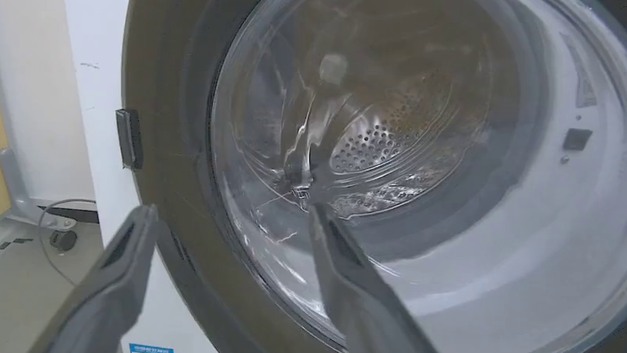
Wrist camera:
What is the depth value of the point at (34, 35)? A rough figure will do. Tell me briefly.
Somewhere near 80cm.
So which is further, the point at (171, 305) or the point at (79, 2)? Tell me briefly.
I think the point at (171, 305).
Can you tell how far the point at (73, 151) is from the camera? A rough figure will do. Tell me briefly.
Approximately 92cm.
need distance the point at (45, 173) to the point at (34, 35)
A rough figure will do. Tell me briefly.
That's roughly 37cm.
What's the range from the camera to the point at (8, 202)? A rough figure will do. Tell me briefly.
Roughly 89cm.
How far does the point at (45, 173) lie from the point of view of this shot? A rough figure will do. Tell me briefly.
Its depth is about 94cm.
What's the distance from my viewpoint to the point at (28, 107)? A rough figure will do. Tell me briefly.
About 86cm from the camera.
